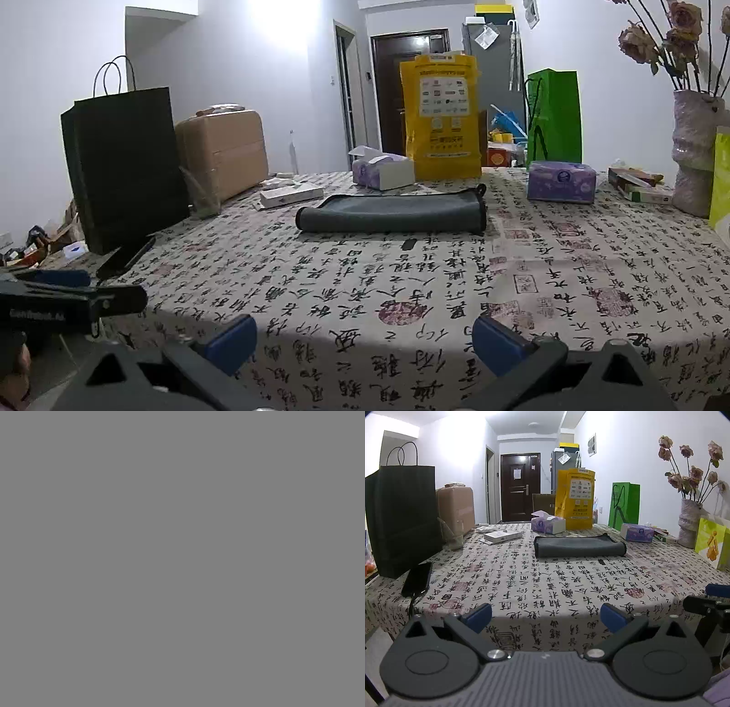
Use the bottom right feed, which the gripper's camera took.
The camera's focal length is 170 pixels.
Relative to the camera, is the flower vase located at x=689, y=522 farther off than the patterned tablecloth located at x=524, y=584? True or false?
True.
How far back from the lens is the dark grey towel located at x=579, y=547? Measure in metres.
0.500 m.
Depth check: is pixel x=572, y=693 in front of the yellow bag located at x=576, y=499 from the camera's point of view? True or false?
True.
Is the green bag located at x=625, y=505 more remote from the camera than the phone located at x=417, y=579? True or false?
True.
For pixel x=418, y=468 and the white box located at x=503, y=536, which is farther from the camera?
The white box located at x=503, y=536.
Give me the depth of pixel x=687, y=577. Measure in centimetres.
36.8 cm.
